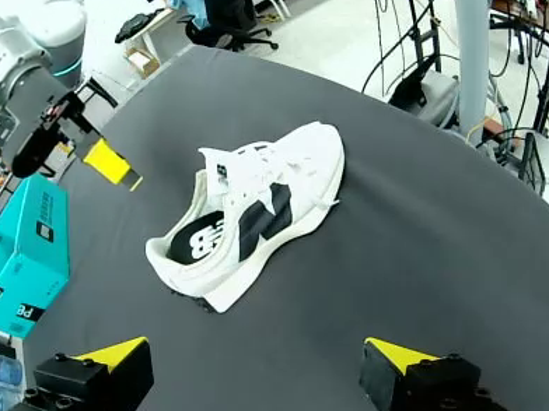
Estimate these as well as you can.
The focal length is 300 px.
### Which is closer to where the photo was taken from, the surface at (404, 199) or the surface at (172, 46)?
The surface at (404, 199)

### Compare the depth of the surface at (79, 188) and the surface at (404, 301). Which is farther?
The surface at (79, 188)

### The surface at (41, 189) — depth?
65.9 cm

